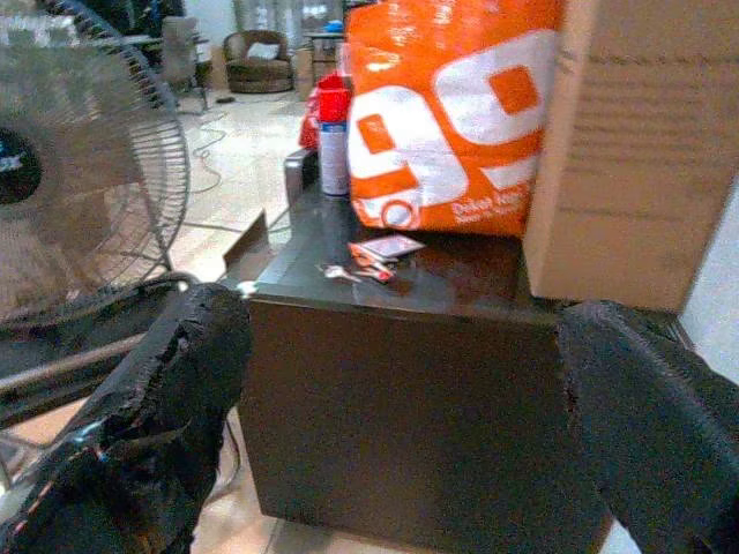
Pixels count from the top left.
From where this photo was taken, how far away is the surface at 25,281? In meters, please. About 0.674 meters.
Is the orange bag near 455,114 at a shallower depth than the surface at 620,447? Nope
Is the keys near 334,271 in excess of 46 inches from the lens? Nope
